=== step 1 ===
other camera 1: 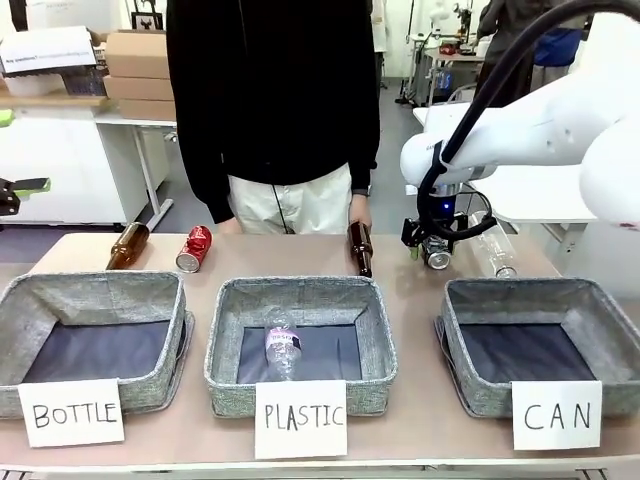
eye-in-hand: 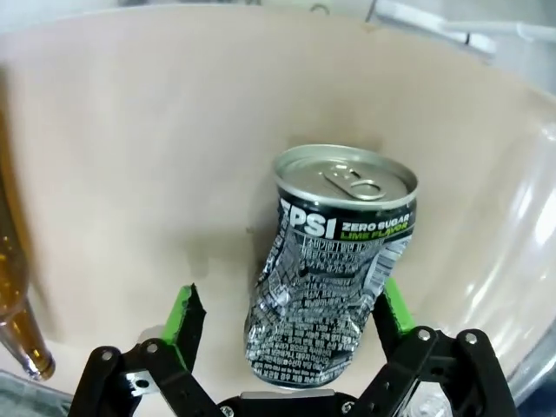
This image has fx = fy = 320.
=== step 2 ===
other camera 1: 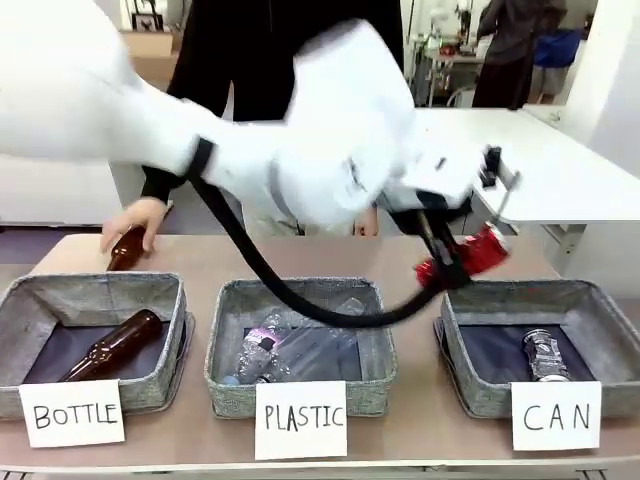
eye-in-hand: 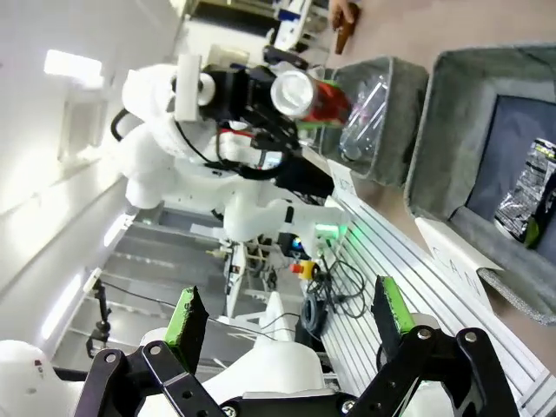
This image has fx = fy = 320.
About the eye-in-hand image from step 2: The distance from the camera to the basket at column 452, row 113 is 14.4 inches.
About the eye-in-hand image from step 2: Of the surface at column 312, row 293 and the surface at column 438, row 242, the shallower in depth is the surface at column 438, row 242.
